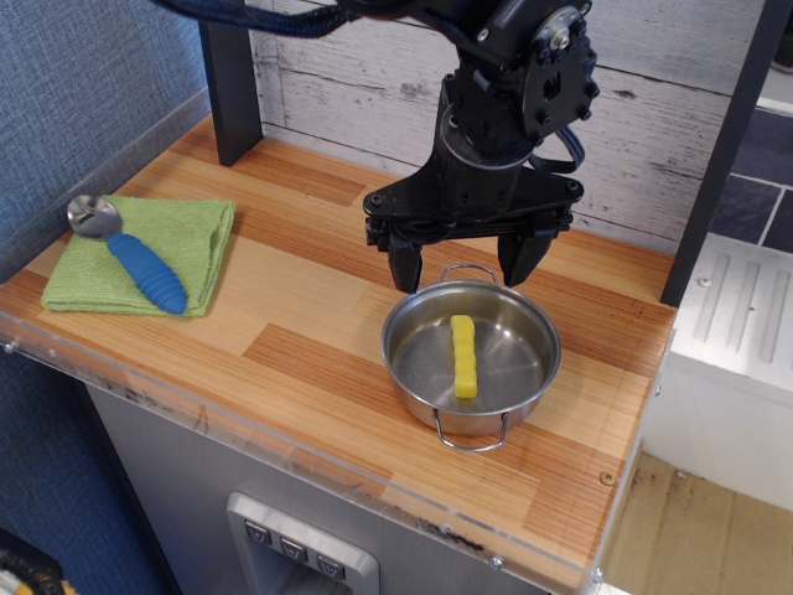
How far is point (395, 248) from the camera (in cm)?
35.0
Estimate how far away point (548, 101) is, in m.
0.27
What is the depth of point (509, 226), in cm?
36.3
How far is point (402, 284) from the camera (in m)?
0.38
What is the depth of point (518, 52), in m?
0.24
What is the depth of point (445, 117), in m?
0.31
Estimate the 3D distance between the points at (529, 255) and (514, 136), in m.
0.09
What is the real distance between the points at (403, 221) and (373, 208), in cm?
1.8
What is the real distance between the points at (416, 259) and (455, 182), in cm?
5.3
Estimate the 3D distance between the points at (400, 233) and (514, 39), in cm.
13.3
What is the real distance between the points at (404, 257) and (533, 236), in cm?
6.2
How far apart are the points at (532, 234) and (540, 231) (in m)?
0.005
